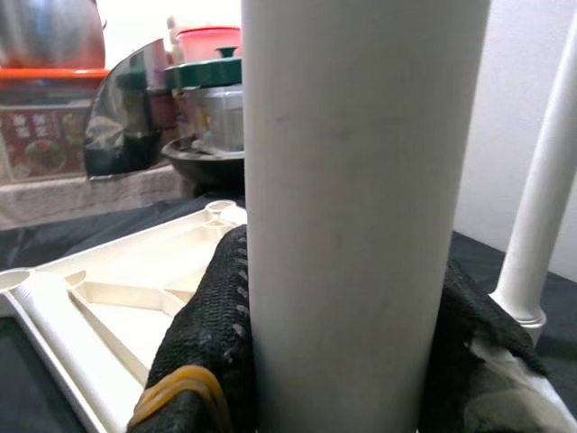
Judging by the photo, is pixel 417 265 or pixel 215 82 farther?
pixel 215 82

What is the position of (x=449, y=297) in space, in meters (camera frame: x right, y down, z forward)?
(0.028, 0.015, 0.064)

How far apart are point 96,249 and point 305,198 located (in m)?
0.530

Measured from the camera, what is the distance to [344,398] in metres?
0.057

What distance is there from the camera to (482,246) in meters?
0.587

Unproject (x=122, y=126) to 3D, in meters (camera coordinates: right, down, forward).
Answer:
(-0.477, -0.243, 1.030)

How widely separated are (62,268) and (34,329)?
0.124 metres

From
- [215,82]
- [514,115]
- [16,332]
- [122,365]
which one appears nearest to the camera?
[122,365]

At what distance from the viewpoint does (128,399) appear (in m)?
0.283

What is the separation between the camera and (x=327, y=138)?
0.182 ft

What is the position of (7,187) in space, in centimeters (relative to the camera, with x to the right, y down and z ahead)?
(-72.3, -6.4, 93.1)

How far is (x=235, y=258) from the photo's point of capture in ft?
0.235

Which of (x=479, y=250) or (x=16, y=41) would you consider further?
(x=16, y=41)

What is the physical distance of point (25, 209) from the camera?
0.948 m

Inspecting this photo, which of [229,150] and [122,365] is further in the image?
[229,150]

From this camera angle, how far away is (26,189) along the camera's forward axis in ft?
3.082

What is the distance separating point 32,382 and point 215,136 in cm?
59.9

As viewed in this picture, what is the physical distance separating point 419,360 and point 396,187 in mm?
29

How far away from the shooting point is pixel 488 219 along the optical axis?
1.966ft

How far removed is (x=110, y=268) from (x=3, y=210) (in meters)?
0.672

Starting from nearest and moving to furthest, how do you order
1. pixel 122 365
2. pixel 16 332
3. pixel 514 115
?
pixel 122 365
pixel 16 332
pixel 514 115

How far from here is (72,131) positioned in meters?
0.972

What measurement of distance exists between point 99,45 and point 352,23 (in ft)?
3.984
